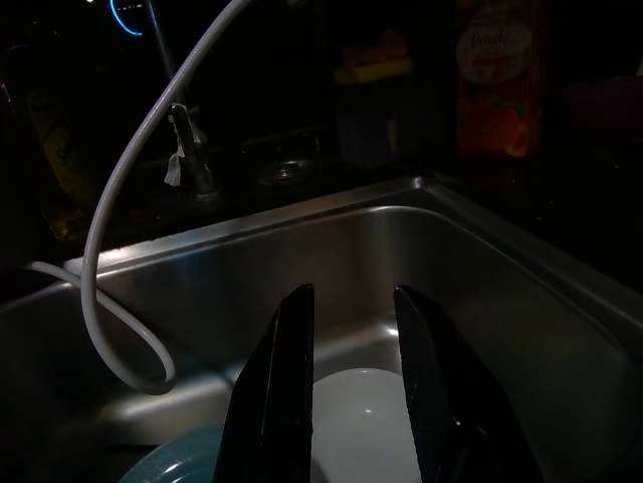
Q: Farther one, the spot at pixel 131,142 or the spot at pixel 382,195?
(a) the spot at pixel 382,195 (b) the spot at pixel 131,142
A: (a) the spot at pixel 382,195
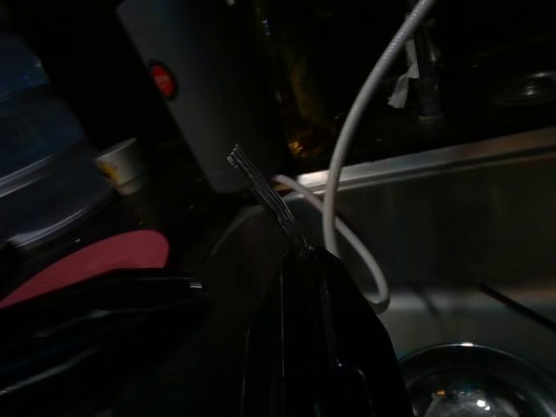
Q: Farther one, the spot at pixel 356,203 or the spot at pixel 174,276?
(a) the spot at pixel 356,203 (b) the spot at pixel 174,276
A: (a) the spot at pixel 356,203
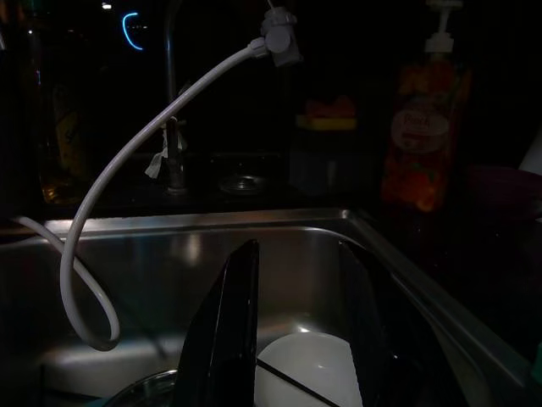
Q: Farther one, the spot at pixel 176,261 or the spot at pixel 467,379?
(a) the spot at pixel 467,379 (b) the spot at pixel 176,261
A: (b) the spot at pixel 176,261
